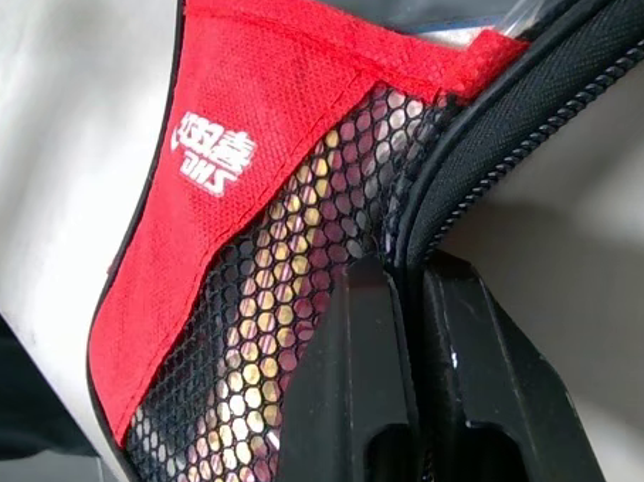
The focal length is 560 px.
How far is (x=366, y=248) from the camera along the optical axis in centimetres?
9.3

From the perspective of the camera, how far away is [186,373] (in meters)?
0.12

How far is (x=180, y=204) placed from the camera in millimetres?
135

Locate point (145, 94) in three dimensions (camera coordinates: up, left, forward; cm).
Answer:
(5.7, 6.9, 21.9)

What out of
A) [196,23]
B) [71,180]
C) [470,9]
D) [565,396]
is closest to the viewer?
[565,396]

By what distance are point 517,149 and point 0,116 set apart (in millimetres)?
335

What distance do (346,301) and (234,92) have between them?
0.07m

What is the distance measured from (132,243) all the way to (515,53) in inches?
4.88

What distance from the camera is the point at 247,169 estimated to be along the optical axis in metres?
0.12

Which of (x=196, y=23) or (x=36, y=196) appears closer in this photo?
(x=196, y=23)

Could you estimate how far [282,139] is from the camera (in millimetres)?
110

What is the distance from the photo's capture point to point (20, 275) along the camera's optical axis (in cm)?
27.0

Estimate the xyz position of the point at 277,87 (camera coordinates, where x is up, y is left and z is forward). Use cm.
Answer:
(3.1, 0.9, 11.4)

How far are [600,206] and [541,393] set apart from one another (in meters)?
0.05

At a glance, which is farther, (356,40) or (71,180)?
(71,180)

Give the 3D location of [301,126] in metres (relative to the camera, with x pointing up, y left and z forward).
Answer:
(0.022, 0.004, 0.107)

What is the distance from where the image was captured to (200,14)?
0.14 meters

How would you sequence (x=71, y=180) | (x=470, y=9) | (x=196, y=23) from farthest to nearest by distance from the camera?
(x=71, y=180), (x=196, y=23), (x=470, y=9)

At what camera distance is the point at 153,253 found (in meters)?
0.15

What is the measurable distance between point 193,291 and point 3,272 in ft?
0.68

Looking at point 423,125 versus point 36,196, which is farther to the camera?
point 36,196

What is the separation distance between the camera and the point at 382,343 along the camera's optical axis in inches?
2.70
